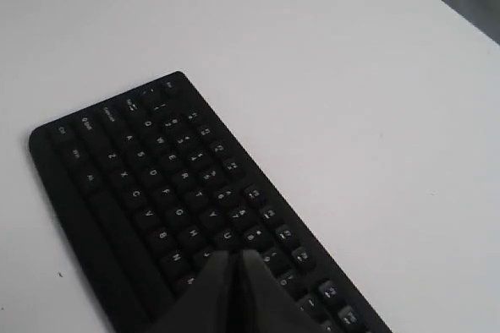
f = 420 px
Moving straight along its axis, the tool tip reaches the level of the keyboard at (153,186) after 18.7cm.
Lining my fingers up with the keyboard takes a sideways move of 5.5cm to the left.
